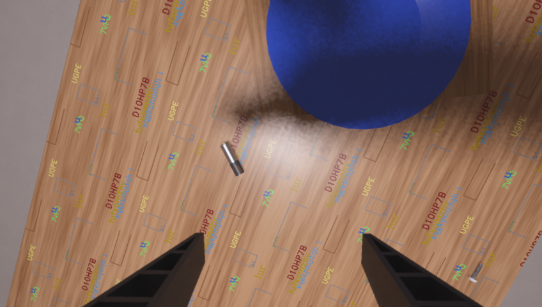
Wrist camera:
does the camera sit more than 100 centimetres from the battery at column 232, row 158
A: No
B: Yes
A

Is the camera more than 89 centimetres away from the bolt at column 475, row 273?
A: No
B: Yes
A

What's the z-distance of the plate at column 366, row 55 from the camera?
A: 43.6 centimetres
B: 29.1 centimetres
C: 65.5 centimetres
A

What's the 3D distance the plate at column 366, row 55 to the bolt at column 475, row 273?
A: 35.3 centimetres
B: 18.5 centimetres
A

